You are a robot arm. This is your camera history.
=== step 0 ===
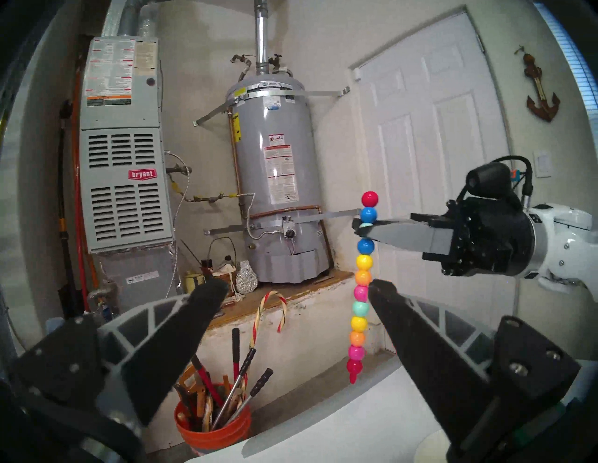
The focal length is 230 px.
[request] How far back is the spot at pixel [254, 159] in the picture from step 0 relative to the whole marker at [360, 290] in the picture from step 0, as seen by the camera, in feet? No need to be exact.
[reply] Around 4 ft deeper.
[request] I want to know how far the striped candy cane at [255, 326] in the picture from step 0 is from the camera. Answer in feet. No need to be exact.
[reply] Its depth is about 3 ft.
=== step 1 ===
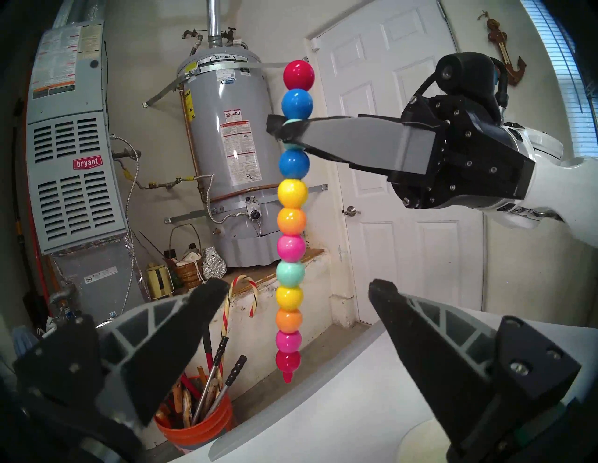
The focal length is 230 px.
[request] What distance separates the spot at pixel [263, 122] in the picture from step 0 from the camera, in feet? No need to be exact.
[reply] 5 ft from the camera.
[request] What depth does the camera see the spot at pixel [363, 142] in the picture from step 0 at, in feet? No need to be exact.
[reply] Maybe 5 ft.
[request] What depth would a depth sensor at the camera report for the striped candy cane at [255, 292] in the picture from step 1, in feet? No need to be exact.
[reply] It's about 4 ft away.
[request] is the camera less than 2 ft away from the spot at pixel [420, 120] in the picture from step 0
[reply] Nope.
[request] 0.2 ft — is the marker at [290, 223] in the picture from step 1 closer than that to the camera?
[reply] Nope.
